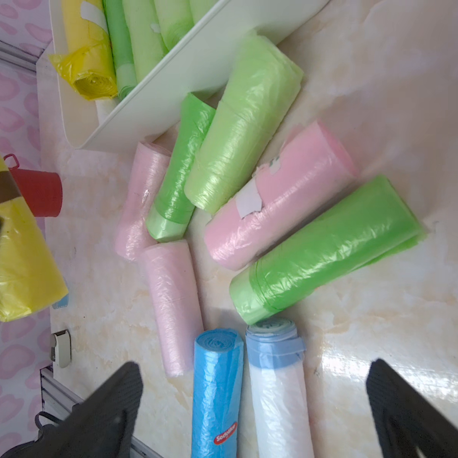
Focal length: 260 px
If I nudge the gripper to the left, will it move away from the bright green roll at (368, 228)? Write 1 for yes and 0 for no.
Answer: 1
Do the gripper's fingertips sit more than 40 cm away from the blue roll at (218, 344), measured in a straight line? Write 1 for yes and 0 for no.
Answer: 0
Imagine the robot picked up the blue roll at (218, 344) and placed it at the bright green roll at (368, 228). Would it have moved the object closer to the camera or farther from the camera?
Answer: closer
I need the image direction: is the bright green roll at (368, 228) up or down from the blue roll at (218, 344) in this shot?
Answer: up
